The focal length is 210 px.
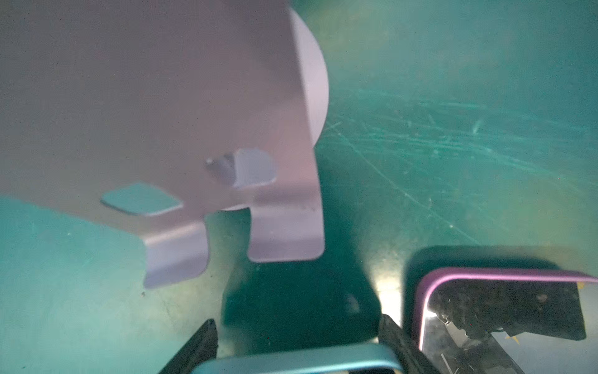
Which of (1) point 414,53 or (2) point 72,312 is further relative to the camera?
(2) point 72,312

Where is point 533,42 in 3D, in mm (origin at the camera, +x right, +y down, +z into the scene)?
(89, -57, 78)

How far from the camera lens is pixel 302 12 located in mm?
81

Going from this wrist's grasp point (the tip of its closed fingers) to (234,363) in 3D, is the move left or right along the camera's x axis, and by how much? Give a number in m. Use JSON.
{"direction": "left", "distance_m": 0.019}

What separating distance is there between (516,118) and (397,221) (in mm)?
58

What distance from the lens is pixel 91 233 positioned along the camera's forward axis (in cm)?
10.0

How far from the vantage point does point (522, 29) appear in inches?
3.06

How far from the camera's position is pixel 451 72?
0.081 meters

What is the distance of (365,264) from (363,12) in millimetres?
94

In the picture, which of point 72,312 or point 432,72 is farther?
point 72,312

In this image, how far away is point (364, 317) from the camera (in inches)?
3.82

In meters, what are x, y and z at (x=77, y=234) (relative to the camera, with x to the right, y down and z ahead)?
(-0.104, 0.012, 0.100)

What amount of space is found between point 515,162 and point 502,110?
0.066 feet

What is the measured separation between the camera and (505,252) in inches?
3.51

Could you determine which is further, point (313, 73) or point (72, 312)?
point (72, 312)

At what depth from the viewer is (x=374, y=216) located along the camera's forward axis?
0.091 metres

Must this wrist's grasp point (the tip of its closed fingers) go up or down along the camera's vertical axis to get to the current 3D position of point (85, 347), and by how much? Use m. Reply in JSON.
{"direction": "down", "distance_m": 0.017}

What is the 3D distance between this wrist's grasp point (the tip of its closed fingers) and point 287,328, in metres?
0.007

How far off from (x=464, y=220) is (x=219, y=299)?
0.114 metres

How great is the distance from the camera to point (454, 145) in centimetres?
8.5

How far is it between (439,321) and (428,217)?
4.2 cm

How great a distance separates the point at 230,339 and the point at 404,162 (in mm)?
98

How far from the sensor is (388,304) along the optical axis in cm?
9.5

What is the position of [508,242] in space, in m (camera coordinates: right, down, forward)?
(0.091, 0.014, 0.089)

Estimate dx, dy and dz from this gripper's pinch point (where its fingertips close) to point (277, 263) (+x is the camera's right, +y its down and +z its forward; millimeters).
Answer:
(-7, -27, 2)
